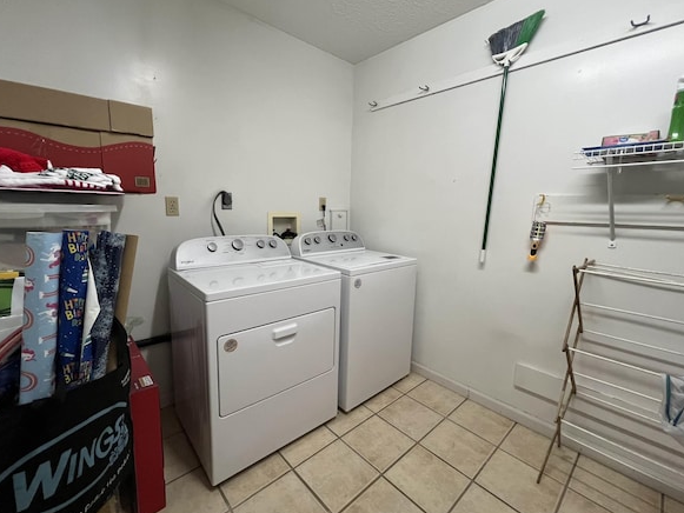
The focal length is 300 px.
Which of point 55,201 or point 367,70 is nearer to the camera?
point 55,201

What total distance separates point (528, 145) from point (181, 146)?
1.91 m

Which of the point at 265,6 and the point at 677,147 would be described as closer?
the point at 677,147

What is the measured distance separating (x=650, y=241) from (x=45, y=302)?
2.05 m

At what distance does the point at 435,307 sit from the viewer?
2.09m

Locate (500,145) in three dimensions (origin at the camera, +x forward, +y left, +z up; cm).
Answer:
(168, -91, 64)

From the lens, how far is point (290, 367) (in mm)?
1453

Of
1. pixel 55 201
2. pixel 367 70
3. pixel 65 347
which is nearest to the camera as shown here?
pixel 65 347

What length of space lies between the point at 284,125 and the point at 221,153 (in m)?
0.51

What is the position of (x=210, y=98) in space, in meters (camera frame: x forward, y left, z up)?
(1.73, 0.78, 0.94)

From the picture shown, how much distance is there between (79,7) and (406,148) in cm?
188

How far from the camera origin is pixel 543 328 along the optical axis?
5.31 ft

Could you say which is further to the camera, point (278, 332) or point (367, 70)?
point (367, 70)

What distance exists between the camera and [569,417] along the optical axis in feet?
5.21

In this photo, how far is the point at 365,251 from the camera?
237 centimetres

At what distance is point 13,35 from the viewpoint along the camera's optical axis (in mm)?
1211

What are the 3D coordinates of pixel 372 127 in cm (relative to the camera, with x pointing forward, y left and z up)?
(233, -24, 103)

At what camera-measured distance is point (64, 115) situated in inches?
46.9

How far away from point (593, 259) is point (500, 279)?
0.44 meters

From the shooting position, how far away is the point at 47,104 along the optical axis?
1159 millimetres

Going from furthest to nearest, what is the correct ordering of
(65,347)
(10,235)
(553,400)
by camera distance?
(553,400)
(10,235)
(65,347)

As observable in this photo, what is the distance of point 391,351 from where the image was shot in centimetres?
198

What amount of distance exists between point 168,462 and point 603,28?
285cm
